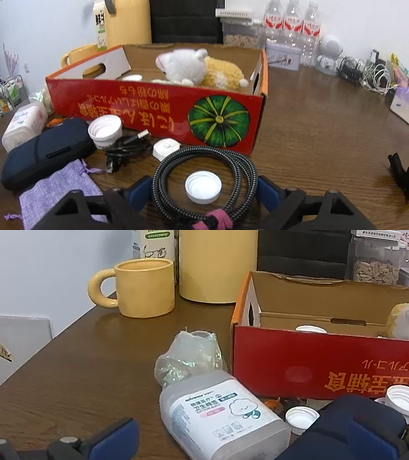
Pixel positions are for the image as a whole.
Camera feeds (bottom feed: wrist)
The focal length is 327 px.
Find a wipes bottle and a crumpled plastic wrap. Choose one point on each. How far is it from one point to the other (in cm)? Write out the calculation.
Wipes bottle: pixel (223, 423), depth ≈ 21.2 cm
Crumpled plastic wrap: pixel (189, 353), depth ≈ 28.1 cm
Difference across the image ≈ 5.4 cm
Depth difference = 28.1 − 21.2 = 6.9 cm
Distance = √(difference across the image² + depth difference²) = √(5.4² + 6.9²) = 8.8 cm
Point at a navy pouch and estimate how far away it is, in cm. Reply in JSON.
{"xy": [333, 449], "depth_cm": 20.8}
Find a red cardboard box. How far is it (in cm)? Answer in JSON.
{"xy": [375, 371], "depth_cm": 28.4}
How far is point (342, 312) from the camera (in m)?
0.500
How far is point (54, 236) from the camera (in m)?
0.780
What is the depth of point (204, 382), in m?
0.250
